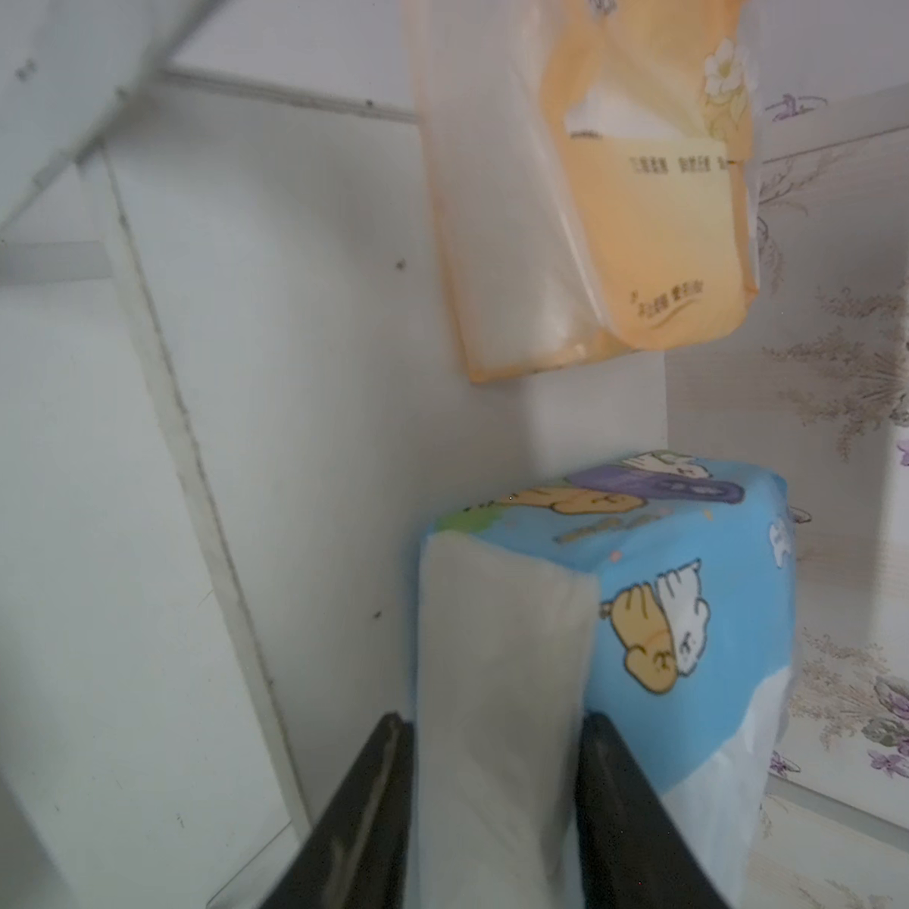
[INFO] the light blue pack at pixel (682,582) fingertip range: 4.9 cm
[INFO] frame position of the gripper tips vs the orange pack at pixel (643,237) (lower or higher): lower
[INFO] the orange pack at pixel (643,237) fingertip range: 10.2 cm
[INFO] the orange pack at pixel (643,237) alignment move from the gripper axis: right 3.3 cm; up 7.7 cm
